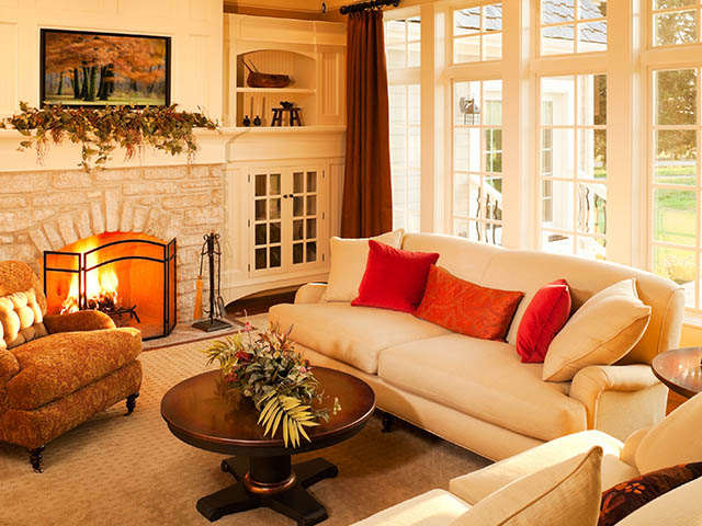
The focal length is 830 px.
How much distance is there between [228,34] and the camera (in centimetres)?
675

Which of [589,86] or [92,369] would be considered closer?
[92,369]

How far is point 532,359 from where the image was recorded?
3.74 meters

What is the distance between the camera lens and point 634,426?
3.58m

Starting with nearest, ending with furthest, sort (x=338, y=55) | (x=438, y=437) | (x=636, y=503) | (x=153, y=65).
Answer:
(x=636, y=503)
(x=438, y=437)
(x=153, y=65)
(x=338, y=55)

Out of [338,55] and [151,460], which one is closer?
[151,460]

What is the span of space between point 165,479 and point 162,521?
407mm

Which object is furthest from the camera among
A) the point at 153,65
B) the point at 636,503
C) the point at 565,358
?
the point at 153,65

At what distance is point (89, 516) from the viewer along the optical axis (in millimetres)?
3274

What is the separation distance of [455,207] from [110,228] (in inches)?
108

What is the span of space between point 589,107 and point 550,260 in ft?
5.76

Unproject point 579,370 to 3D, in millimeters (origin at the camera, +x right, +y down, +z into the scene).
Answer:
(940, 444, 3435)

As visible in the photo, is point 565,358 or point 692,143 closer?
point 565,358

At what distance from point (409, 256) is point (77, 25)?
293 cm

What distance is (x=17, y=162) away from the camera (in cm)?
555

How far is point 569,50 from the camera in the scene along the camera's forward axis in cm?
568

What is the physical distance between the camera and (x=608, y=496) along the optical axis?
1930 mm

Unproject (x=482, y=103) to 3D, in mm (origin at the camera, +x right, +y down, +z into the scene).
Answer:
(1008, -1229, 6405)

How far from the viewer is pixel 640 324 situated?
338 cm

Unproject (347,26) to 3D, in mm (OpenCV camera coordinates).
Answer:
(-35, -2098, 7346)

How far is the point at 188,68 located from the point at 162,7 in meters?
0.48

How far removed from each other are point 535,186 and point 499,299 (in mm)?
2042

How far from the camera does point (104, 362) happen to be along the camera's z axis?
13.4 ft
